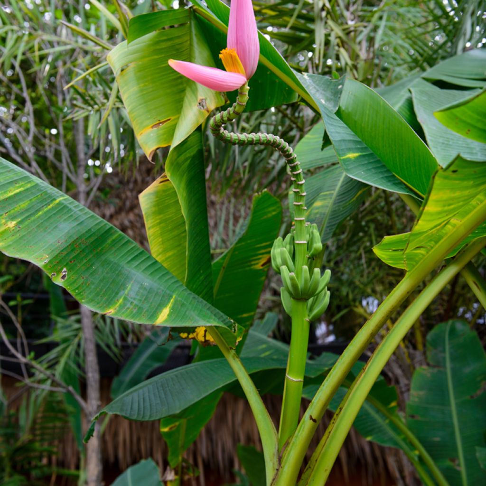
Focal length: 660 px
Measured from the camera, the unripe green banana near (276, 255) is 134.5 cm away.
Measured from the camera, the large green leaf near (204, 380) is 157.0 cm away.
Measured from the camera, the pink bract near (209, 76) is 109.8 cm away.
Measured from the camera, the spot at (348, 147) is 143.6 cm away.
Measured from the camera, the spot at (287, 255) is 133.3 cm away.
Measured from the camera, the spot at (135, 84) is 148.0 cm away.
